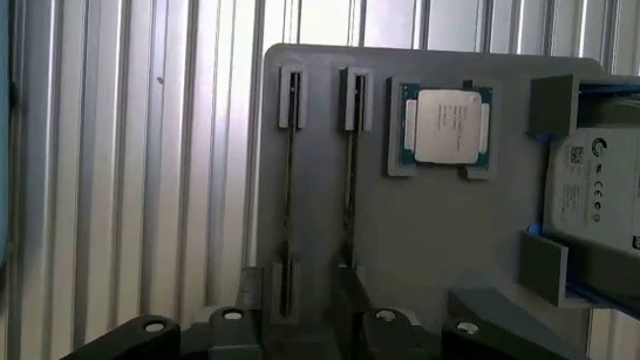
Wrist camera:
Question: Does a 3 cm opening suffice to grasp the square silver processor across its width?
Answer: nope

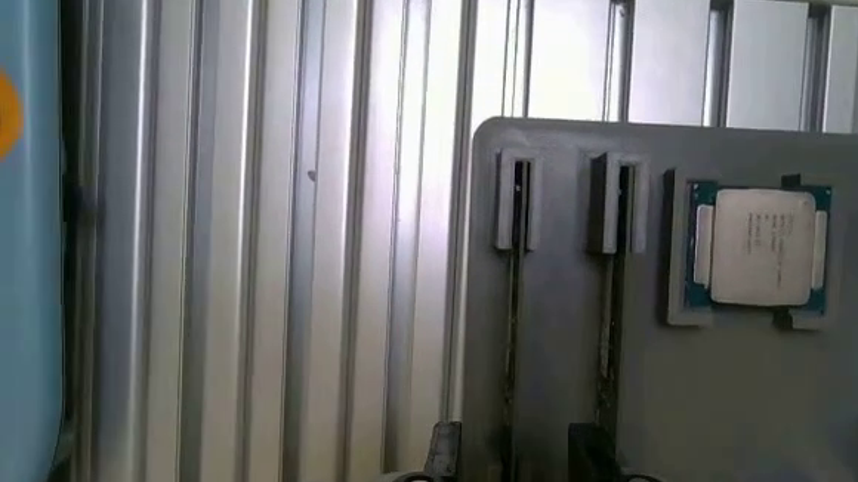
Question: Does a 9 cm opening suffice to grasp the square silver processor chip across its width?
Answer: yep

